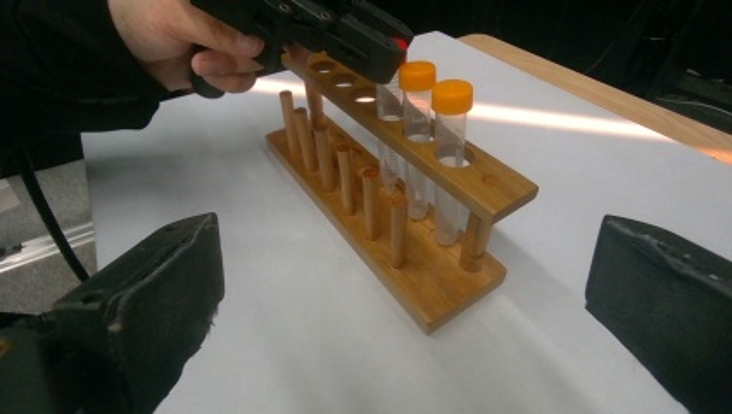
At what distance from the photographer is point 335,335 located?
22.8 cm

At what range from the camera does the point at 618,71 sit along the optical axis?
1364mm

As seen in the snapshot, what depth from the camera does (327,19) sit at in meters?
0.19

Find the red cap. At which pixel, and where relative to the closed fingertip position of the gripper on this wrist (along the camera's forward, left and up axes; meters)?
(401, 42), offset (0.107, -0.012, 0.103)

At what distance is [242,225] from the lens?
0.976 ft

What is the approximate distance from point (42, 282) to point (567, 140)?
1.30m

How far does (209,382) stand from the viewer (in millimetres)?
210

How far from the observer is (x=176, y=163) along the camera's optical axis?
360mm

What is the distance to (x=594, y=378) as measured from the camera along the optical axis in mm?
206

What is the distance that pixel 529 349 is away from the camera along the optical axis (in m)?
0.22

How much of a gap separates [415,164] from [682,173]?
0.896 feet

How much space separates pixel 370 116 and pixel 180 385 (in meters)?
0.20

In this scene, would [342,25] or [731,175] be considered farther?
[731,175]

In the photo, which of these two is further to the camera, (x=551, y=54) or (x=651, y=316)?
(x=551, y=54)

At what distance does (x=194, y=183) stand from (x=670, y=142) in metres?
0.45

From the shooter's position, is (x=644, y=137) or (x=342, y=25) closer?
(x=342, y=25)

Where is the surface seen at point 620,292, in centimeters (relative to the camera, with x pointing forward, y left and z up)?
(7.6, -5.2, -1.8)

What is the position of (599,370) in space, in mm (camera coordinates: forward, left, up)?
(209, -132, -92)
